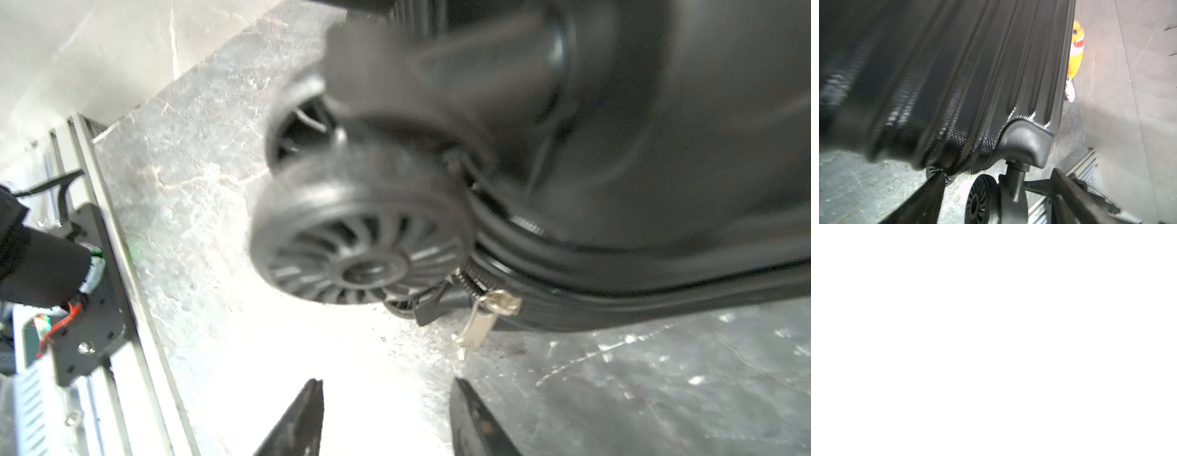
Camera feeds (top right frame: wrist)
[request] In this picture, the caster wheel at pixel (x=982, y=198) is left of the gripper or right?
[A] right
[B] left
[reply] [B] left
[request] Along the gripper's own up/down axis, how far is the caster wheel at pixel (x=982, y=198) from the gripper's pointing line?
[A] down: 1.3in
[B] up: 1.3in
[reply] [A] down: 1.3in
